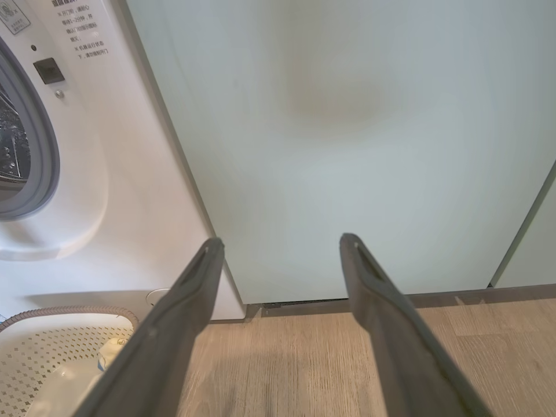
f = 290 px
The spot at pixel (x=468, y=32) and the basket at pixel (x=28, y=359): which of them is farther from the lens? basket at pixel (x=28, y=359)
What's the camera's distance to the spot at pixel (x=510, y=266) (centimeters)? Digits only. 42.3
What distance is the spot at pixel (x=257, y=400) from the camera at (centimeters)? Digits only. 45.6
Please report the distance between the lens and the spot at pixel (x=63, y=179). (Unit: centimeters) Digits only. 35.9
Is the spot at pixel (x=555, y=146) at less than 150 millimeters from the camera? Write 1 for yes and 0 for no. 0
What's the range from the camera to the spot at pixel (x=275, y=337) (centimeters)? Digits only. 53.4
